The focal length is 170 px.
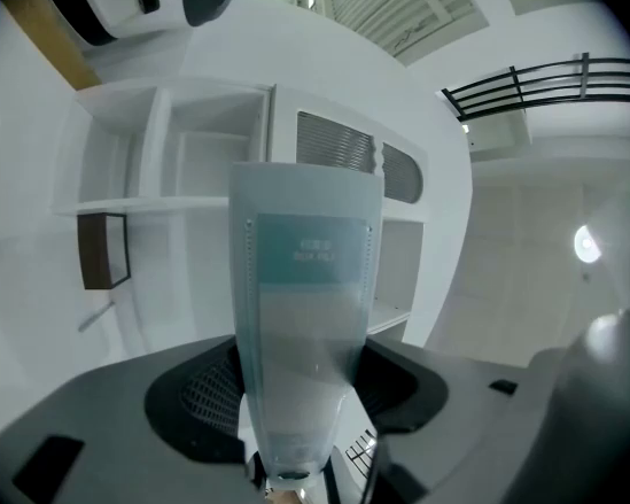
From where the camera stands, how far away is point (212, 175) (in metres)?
0.467

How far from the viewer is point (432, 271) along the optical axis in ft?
3.997

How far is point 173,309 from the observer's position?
462mm

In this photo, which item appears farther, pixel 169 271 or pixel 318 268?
pixel 169 271

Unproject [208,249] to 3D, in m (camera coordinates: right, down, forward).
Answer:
(-0.347, -0.007, 0.503)

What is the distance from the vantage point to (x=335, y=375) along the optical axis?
7.4 centimetres

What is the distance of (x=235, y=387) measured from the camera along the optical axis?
6.8 centimetres

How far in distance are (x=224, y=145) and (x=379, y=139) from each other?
488 millimetres

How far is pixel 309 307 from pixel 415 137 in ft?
4.296

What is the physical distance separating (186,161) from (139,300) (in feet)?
1.590

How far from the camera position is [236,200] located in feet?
0.189

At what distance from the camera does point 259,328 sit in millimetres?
64

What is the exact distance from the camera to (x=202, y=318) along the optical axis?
51.7 centimetres

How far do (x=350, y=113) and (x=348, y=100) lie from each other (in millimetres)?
383

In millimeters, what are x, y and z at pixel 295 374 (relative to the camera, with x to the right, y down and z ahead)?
(-8, 57, 70)

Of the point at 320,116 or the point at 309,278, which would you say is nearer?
the point at 309,278

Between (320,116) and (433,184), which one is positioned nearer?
(320,116)

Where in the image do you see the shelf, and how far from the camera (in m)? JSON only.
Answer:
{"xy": [181, 202], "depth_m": 0.276}

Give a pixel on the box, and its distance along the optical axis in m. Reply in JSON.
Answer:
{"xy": [305, 305], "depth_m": 0.066}
